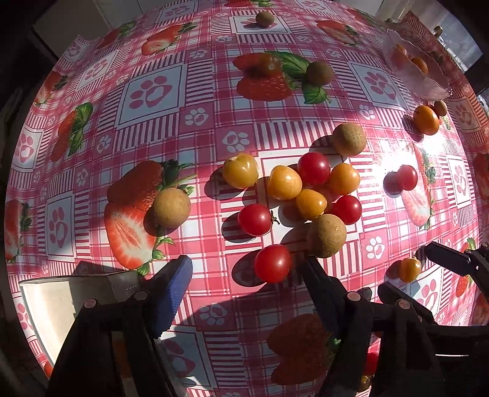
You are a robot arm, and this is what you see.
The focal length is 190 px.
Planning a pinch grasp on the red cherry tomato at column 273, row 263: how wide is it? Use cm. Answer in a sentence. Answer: The span of the red cherry tomato at column 273, row 263 from edge to edge is 2.4 cm.
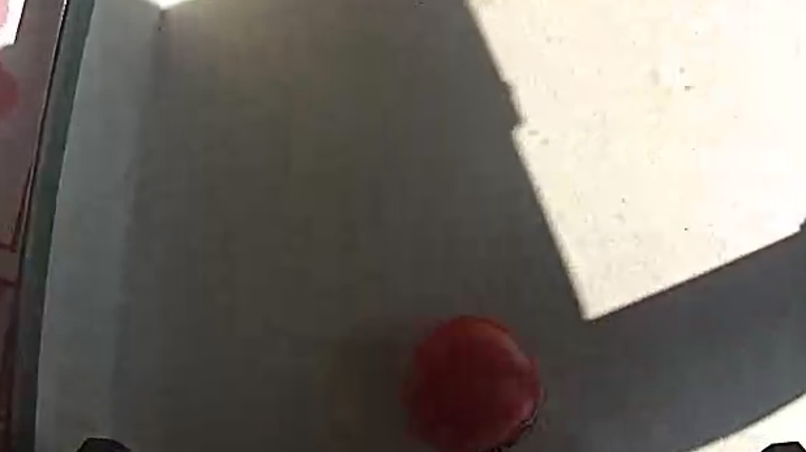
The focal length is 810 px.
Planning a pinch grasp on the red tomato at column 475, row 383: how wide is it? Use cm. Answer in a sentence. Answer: The span of the red tomato at column 475, row 383 from edge to edge is 2.2 cm.
